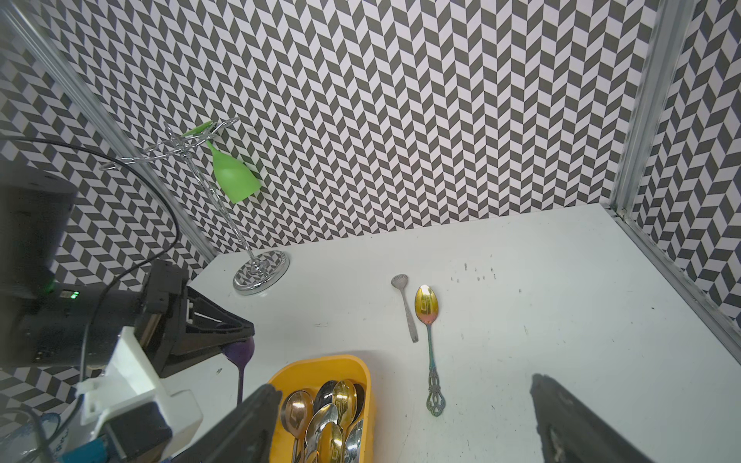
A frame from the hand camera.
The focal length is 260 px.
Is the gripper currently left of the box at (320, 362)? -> no
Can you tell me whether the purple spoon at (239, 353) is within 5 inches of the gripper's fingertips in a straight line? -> no
